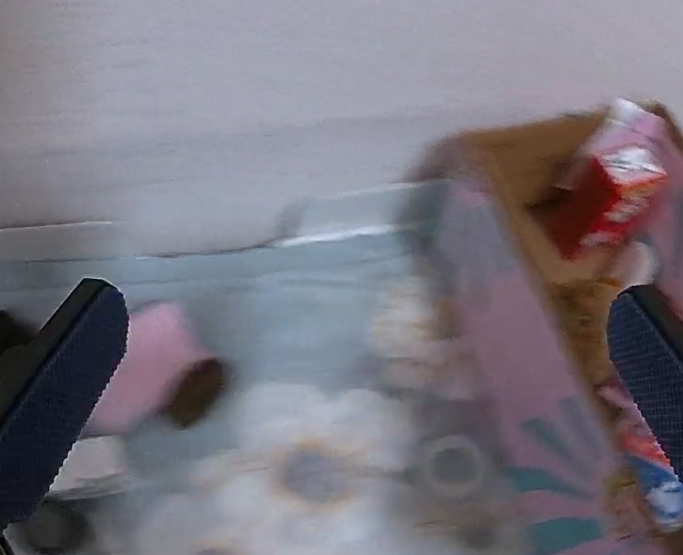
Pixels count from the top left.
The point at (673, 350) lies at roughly 8.3 centimetres from the camera.
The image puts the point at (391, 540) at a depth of 28.7 centimetres.
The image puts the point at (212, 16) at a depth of 22.7 centimetres.
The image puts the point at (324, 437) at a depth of 31.0 centimetres.
